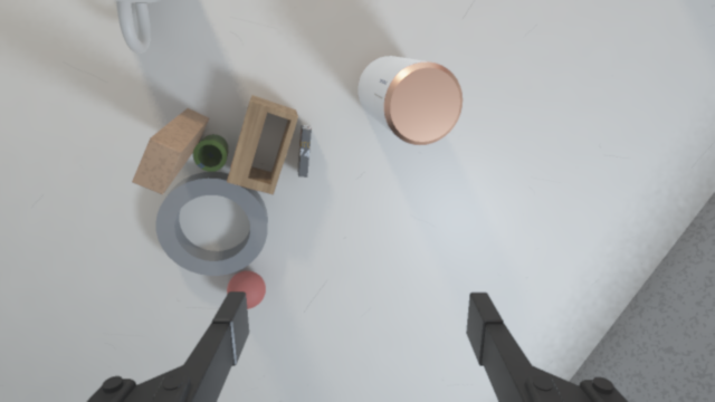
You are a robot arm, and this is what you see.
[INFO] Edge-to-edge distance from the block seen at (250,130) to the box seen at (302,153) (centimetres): 0.9
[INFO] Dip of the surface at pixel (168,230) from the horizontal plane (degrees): 1
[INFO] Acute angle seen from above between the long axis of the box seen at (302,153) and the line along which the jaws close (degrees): 83
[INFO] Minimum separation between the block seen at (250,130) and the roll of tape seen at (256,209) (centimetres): 0.5
